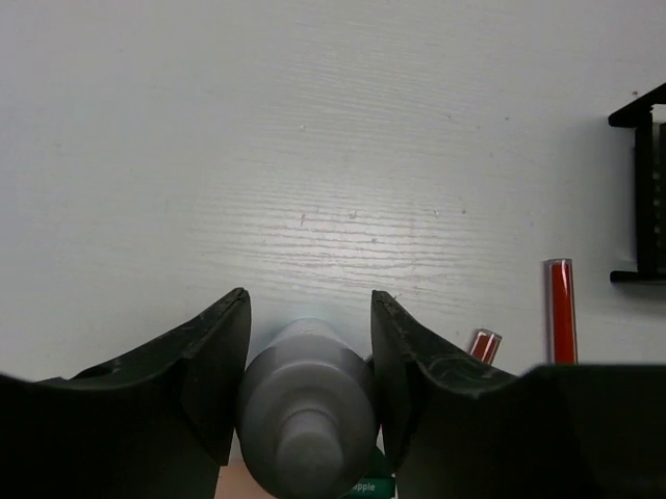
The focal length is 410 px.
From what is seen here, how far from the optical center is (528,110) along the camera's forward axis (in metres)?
0.26

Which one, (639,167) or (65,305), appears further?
(639,167)

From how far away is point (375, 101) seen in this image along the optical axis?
0.25 metres

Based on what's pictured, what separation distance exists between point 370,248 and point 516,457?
0.20m

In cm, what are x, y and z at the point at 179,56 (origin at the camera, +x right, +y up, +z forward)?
(-8.9, 12.1, 24.9)

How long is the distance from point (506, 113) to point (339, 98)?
0.347 ft

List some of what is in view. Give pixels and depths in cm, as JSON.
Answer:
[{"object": "red pencil", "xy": [559, 313], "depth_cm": 23.8}, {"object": "bottle", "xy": [307, 411], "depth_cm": 9.8}, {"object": "table", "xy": [313, 125], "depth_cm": 24.9}, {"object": "black box", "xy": [646, 198], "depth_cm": 24.3}]

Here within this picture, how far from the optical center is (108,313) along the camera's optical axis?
23.1 centimetres

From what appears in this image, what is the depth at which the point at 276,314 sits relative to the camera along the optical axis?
23.6 cm

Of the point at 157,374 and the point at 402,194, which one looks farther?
the point at 402,194

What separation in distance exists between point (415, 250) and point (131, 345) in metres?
0.17

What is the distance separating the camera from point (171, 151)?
24.3 centimetres

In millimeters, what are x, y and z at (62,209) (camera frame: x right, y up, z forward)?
(-153, 26, 236)

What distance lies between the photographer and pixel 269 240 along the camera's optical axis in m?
0.24

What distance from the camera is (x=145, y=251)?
236 mm

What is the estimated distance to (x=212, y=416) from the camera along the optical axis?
9.7 cm

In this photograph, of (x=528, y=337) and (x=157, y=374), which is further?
(x=528, y=337)

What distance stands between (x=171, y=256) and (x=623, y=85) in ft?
1.00
